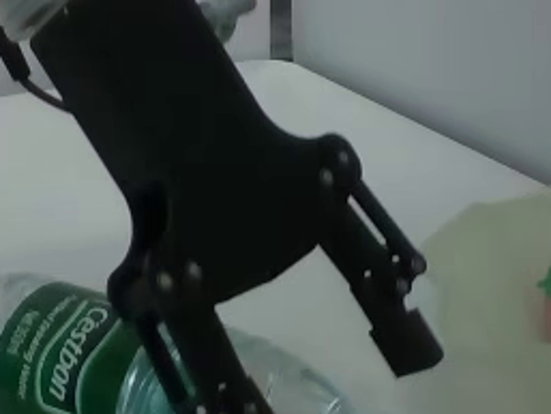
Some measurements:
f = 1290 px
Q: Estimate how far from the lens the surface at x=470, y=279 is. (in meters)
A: That's 0.492 meters.
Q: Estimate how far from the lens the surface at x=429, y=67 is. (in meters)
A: That's 0.803 meters.
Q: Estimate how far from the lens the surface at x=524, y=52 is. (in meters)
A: That's 0.717 meters.
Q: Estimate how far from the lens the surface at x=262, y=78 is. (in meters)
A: That's 0.928 meters.
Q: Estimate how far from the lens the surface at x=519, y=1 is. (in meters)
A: That's 0.710 meters.
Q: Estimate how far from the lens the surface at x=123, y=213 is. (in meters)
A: That's 0.685 meters.
